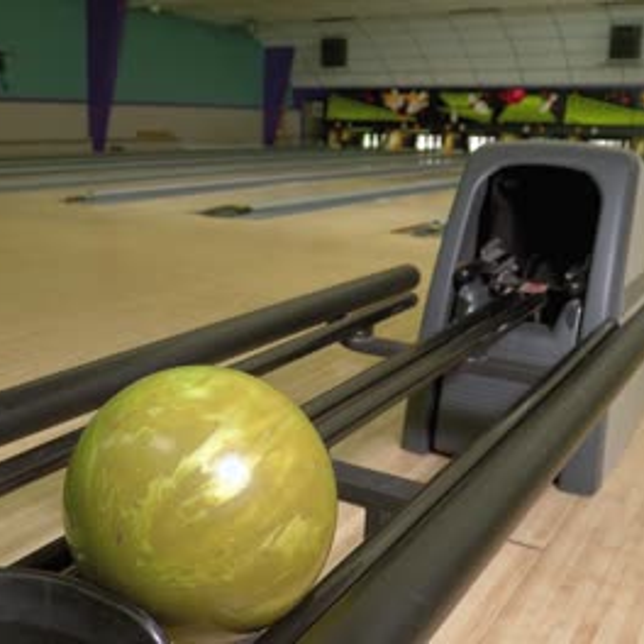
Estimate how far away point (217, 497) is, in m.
0.67
